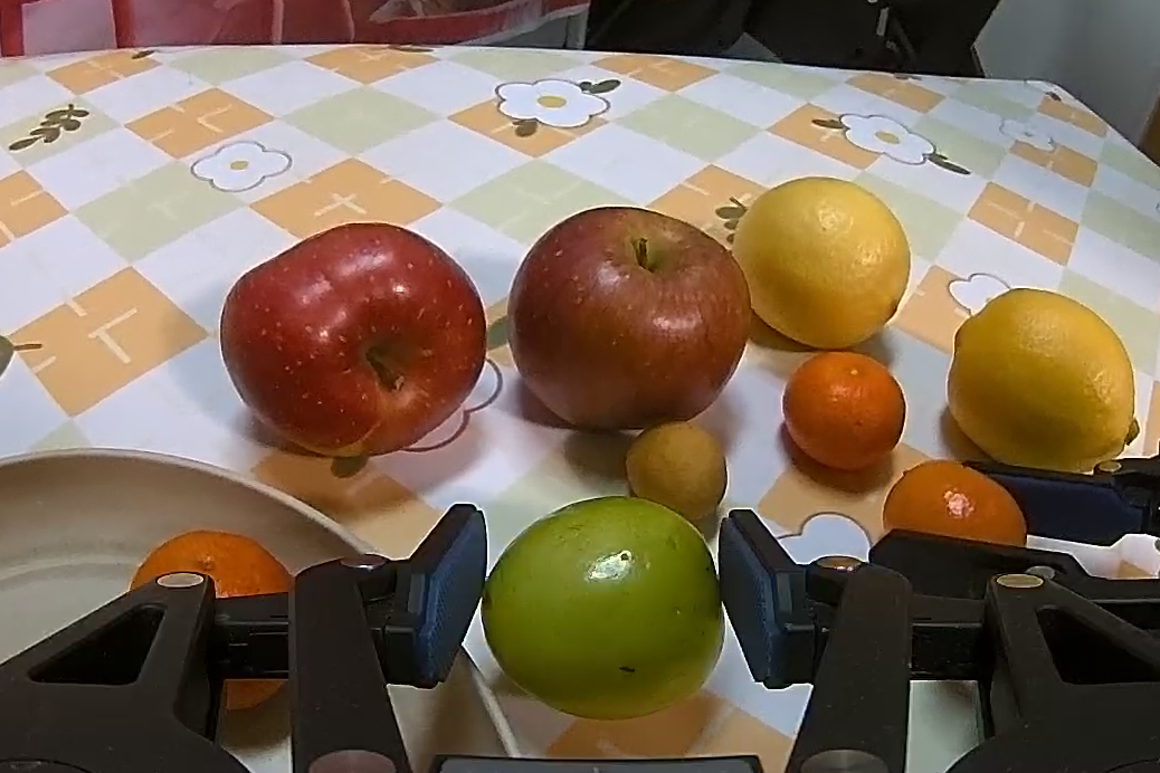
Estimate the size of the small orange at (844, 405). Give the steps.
True span: about 3.4 cm
Opposite edges: (825, 465), (862, 355)
Apparent span = sqrt((862 - 825)^2 + (465 - 355)^2) = 116 px
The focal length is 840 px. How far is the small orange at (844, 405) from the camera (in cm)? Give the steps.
Depth = focal length * true span / apparent span = 840 * 3.4 / 116 = 24.6 cm
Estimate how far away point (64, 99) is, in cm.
36.4
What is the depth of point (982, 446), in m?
0.244
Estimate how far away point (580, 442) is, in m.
0.242
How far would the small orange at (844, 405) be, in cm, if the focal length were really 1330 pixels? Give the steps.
Depth = focal length * true span / apparent span = 1330 * 3.4 / 116 = 39.0 cm
